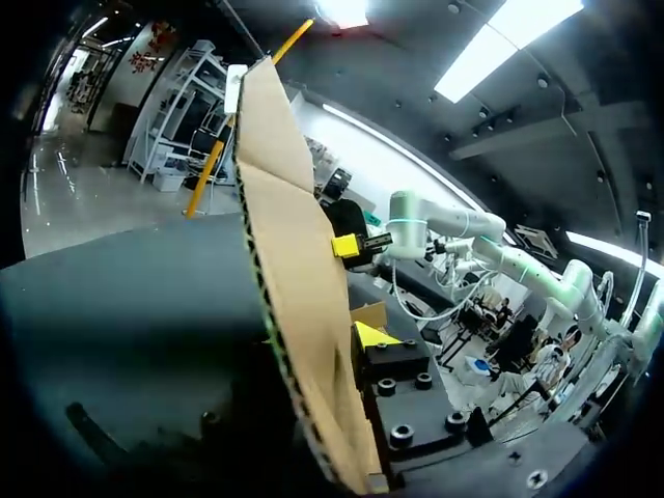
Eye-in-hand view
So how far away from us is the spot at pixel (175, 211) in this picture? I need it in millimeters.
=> 1889
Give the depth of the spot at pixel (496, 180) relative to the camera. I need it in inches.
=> 154.6
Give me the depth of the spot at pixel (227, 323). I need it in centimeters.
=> 25.3
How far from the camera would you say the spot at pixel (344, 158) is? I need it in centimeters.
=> 455.1
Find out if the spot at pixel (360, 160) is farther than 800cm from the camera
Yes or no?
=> No
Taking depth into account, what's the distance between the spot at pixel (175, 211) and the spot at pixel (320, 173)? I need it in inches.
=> 128.2
